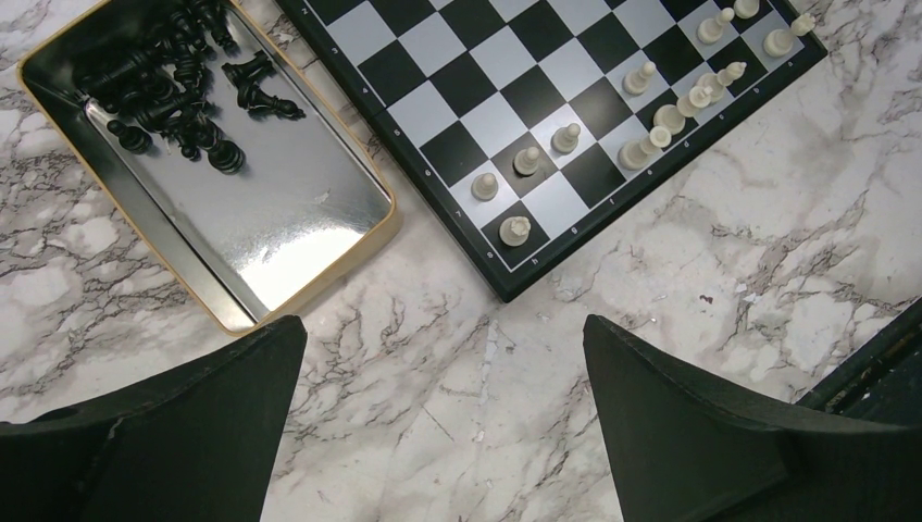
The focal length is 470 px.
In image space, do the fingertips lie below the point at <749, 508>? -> no
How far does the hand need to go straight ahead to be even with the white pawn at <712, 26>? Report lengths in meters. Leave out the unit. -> 0.238
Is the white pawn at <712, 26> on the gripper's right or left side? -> right
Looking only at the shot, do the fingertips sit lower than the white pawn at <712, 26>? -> yes
